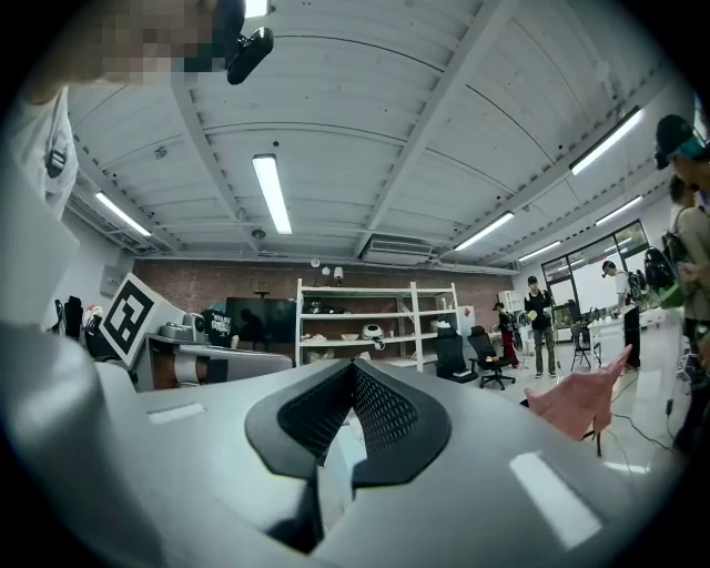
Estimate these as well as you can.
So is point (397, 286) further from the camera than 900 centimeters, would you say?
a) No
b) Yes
a)

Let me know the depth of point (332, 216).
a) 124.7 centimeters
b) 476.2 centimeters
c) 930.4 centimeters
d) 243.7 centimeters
d)

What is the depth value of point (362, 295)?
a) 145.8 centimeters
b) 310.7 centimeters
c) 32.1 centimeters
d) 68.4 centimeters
b)

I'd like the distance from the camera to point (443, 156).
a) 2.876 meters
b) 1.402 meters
b)

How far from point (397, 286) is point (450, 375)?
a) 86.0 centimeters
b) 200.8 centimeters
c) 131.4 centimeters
b)

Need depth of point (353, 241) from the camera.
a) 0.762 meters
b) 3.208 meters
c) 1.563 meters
b)

